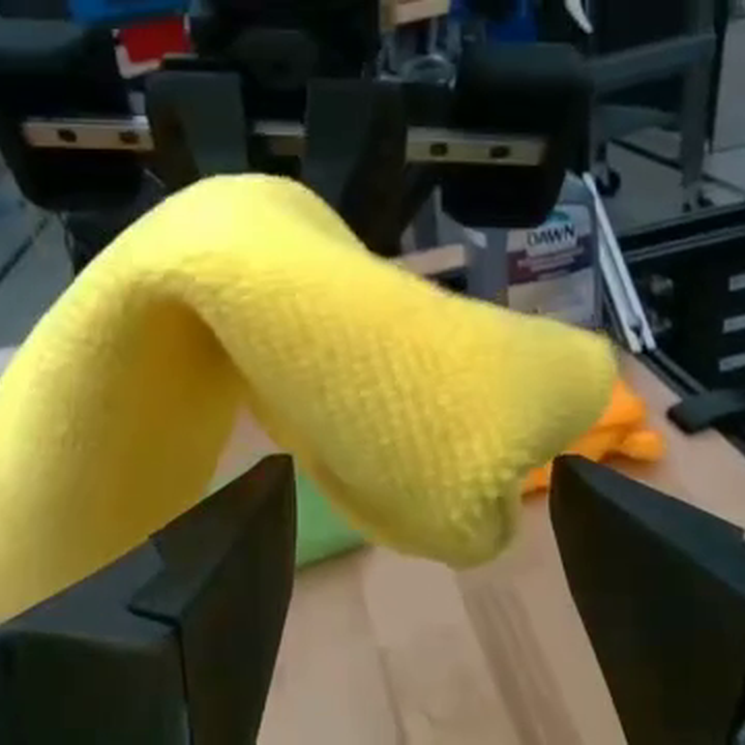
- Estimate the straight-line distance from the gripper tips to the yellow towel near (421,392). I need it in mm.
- roughly 24 millimeters
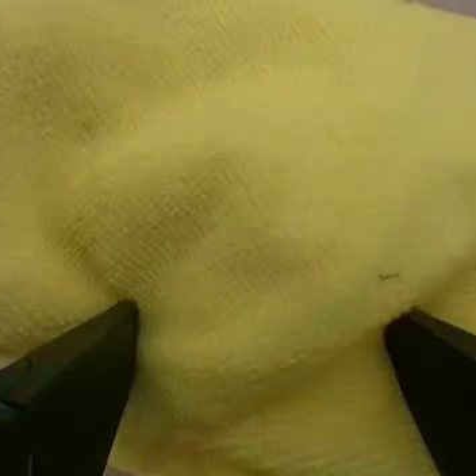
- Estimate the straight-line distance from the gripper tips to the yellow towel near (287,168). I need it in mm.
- roughly 38 millimeters
